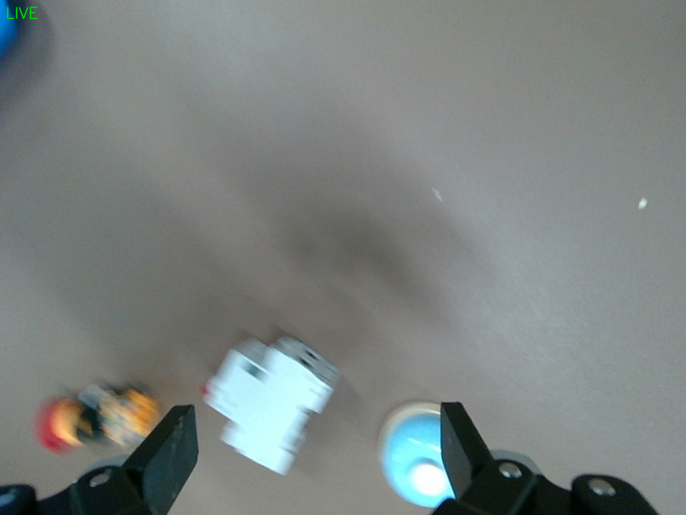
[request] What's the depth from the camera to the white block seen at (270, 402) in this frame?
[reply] ~27.6 cm
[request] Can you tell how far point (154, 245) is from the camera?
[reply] ~32.3 cm
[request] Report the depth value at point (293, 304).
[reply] ~30.6 cm
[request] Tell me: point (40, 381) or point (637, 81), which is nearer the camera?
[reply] Point (637, 81)
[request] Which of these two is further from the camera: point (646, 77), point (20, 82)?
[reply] Point (20, 82)
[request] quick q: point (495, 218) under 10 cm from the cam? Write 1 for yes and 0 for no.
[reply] 0
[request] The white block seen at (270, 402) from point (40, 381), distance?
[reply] ~22.1 cm
